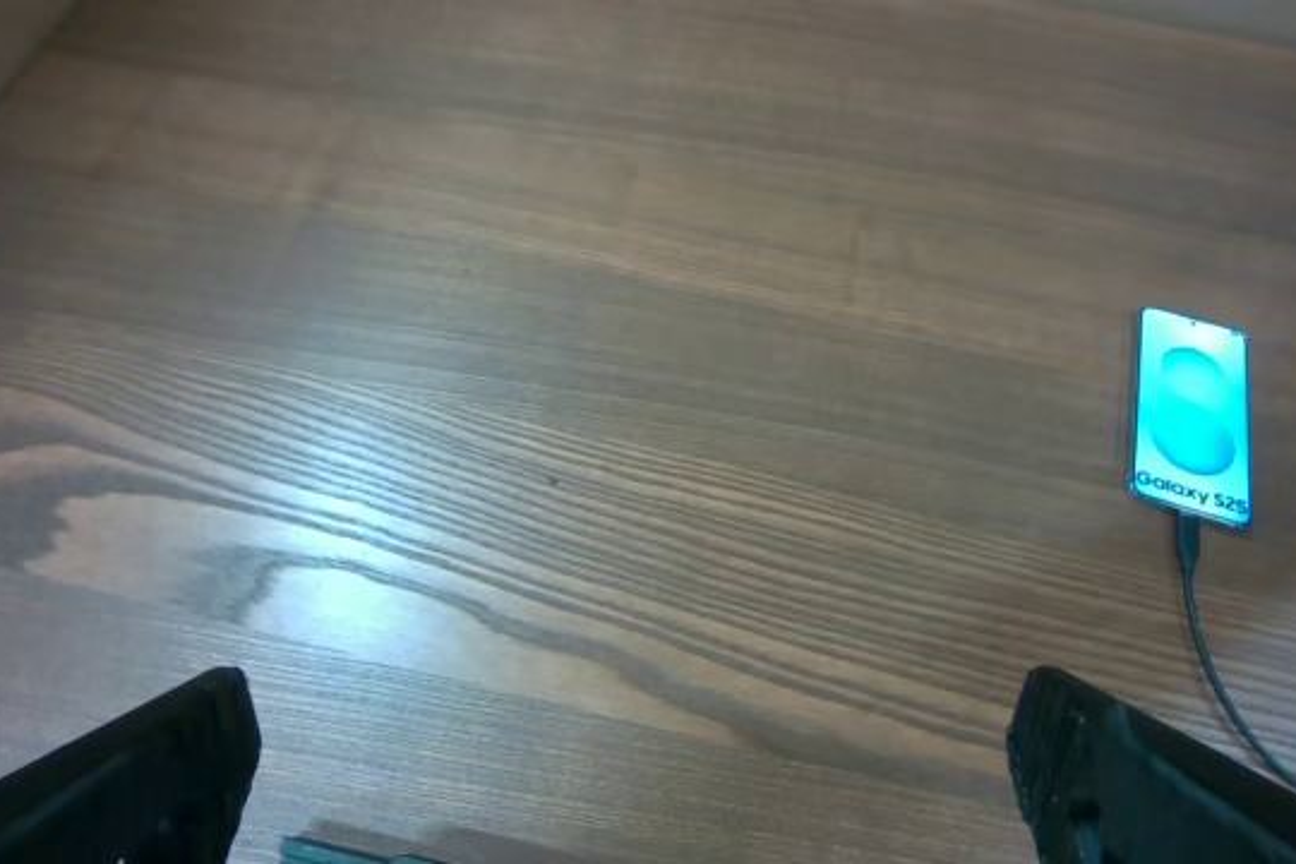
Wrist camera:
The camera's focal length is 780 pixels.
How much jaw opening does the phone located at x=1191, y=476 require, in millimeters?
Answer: 72 millimeters
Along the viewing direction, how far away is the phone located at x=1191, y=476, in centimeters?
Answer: 46.6 centimeters
